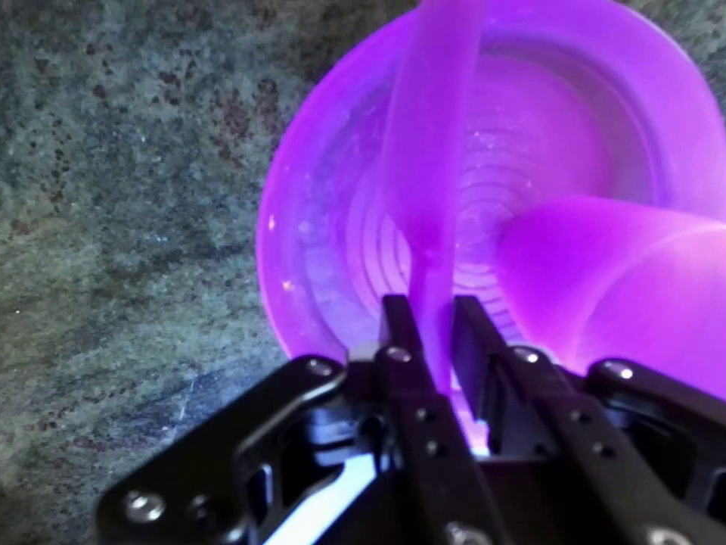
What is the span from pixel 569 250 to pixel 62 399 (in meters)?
0.266

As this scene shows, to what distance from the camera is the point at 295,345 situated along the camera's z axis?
22.5 centimetres

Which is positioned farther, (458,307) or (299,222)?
(299,222)

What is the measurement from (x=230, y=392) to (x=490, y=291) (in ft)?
0.503

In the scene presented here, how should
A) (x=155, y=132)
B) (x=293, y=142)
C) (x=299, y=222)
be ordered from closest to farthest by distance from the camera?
1. (x=293, y=142)
2. (x=299, y=222)
3. (x=155, y=132)

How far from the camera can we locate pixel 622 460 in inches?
3.49

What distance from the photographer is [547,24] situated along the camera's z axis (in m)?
0.197

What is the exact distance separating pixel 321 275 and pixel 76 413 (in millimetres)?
173

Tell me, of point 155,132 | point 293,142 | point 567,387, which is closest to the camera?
point 567,387

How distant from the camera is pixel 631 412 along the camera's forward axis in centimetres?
11.5

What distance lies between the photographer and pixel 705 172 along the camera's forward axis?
22.2 centimetres

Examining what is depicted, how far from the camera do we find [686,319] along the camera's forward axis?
0.673 ft

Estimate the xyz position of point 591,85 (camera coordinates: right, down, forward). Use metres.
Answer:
(0.086, -0.071, 0.218)

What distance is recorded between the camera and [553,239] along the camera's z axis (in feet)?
0.642

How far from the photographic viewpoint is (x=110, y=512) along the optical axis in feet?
0.252

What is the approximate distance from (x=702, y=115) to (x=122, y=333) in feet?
0.903

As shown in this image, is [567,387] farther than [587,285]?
No

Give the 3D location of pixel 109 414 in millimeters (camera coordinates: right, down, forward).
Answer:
(-141, 79, 300)

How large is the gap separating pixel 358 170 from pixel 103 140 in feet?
0.406

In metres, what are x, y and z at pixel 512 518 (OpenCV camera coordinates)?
(0.022, 0.037, 0.084)

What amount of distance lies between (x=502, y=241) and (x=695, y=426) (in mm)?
136

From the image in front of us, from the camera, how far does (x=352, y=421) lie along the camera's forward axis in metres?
0.120

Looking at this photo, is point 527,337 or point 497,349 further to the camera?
point 527,337
